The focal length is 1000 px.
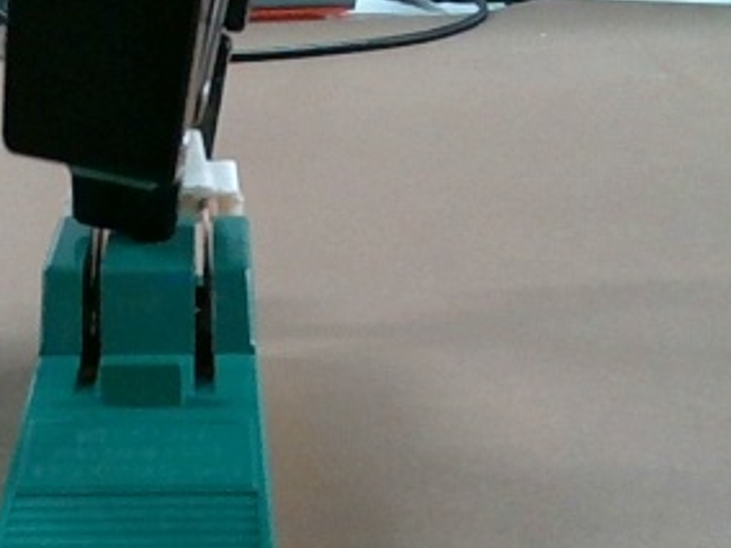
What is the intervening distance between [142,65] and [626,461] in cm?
13.6

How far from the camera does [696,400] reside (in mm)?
244

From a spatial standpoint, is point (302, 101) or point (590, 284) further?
point (302, 101)

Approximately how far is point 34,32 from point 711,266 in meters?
0.229

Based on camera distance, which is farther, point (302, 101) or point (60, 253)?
point (302, 101)

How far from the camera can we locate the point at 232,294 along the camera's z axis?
191 millimetres

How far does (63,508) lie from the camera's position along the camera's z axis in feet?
0.484

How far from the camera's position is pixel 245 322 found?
192mm

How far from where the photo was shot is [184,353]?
18.3 cm

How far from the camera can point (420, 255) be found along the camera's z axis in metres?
0.314

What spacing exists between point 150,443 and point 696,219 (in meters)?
0.233

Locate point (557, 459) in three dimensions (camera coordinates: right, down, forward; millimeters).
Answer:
(40, 40, 221)

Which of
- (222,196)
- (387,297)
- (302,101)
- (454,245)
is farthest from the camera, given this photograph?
(302,101)

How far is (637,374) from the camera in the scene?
25.5cm

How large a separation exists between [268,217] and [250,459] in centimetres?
18.6

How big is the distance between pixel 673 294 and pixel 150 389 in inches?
6.76

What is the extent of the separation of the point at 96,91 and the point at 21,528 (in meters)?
0.067

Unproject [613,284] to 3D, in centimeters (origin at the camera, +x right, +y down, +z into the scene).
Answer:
(7.0, 0.3, 30.0)

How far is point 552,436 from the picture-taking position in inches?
9.01

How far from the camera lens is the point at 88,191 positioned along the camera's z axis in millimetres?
180

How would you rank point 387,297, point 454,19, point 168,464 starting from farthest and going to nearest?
point 454,19, point 387,297, point 168,464

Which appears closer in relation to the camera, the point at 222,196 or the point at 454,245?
the point at 222,196

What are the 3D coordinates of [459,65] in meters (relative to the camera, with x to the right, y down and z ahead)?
(0.046, -0.105, 0.524)
